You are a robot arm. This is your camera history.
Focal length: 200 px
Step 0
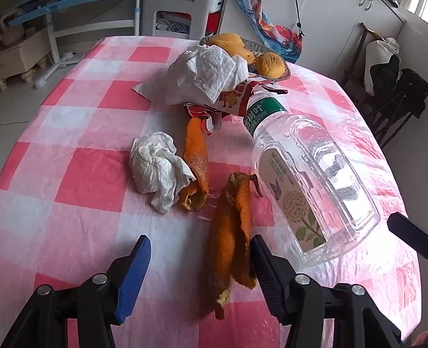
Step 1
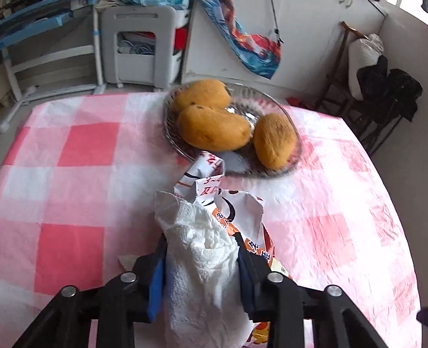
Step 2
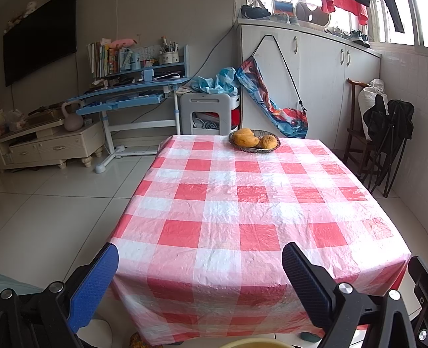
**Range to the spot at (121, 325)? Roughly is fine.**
Roughly 459 millimetres.

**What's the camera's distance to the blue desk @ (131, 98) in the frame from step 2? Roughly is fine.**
Roughly 1035 millimetres.

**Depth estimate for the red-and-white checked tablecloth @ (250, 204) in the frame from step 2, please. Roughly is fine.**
Roughly 345 millimetres.

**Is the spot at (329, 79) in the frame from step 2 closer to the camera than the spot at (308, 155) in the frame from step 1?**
No.

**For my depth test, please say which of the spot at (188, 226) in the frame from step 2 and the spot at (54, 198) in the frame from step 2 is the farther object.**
The spot at (54, 198) in the frame from step 2.

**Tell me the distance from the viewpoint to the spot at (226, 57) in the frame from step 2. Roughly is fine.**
Roughly 1369 millimetres.

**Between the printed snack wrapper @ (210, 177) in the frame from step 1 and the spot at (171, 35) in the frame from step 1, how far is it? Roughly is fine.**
Roughly 851 millimetres.

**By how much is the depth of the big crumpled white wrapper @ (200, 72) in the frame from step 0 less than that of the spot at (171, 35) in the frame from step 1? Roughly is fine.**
549 millimetres.

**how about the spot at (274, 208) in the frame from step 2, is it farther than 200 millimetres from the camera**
Yes.

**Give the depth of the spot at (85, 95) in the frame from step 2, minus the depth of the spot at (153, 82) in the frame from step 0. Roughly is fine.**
825 millimetres.

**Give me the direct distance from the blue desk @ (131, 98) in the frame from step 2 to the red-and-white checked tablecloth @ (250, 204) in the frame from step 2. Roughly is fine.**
Roughly 994 millimetres.

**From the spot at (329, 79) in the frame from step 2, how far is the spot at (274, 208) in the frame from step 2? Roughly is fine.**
Roughly 1386 millimetres.

